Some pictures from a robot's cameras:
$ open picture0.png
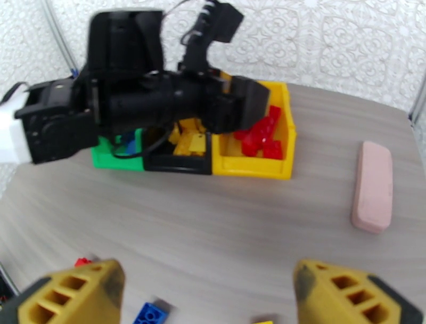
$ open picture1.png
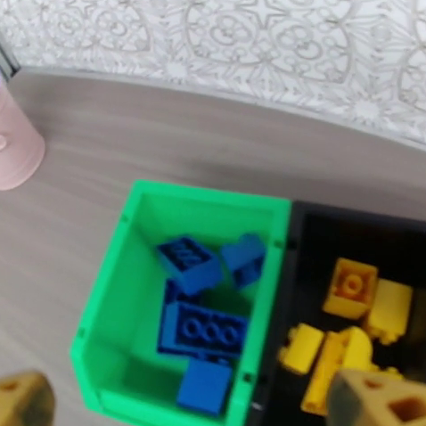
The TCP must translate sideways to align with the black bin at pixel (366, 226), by 117 millimetres right.
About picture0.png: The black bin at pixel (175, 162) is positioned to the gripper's left.
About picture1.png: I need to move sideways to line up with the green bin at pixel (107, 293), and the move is 63 millimetres left.
